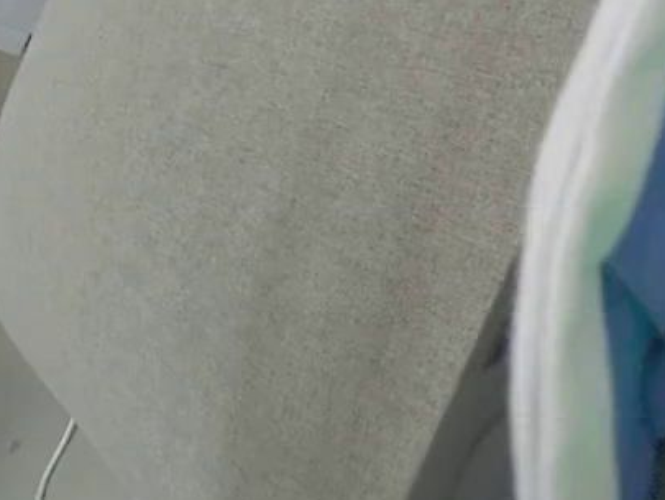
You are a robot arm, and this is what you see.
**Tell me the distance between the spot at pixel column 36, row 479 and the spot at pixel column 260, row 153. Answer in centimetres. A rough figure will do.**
115

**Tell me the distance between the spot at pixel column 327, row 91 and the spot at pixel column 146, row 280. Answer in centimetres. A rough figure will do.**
11

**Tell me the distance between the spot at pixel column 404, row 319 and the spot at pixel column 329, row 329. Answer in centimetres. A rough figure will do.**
3

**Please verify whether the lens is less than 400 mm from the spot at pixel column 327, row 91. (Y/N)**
Y

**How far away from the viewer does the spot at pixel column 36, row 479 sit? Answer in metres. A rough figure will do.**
1.33

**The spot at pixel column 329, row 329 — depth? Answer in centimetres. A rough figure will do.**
25

